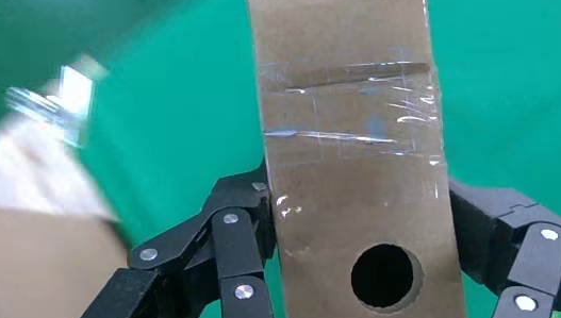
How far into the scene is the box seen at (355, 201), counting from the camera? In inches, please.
Maybe 5.2 inches.

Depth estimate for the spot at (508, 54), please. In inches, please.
Approximately 17.9 inches.

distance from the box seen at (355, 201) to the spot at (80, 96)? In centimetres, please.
About 41.5 centimetres, straight-line.

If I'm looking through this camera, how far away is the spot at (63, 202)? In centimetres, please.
Roughly 45.0 centimetres.

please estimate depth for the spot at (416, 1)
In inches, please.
It's about 5.0 inches away.

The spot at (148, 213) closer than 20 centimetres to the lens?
no

